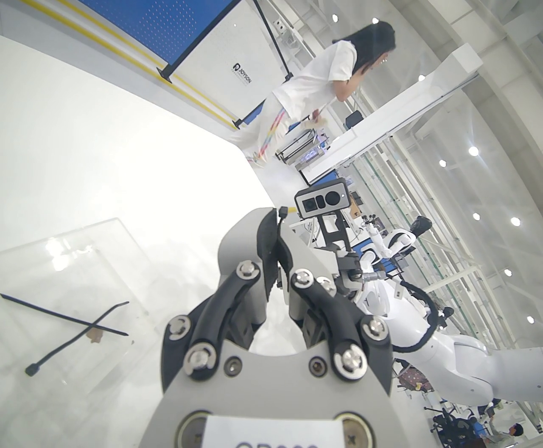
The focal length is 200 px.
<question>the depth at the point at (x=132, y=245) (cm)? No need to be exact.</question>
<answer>Estimated at 21 centimeters.</answer>
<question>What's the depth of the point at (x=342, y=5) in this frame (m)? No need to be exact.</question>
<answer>Looks like 3.92 meters.</answer>
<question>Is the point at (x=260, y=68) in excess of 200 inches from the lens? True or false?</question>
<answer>False.</answer>
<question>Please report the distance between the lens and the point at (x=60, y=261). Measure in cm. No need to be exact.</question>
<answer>Approximately 15 centimeters.</answer>
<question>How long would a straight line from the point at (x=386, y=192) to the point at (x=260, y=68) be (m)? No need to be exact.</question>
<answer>Close to 4.36 meters.</answer>
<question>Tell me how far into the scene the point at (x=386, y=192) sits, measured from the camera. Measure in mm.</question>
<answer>It's 5352 millimeters away.</answer>
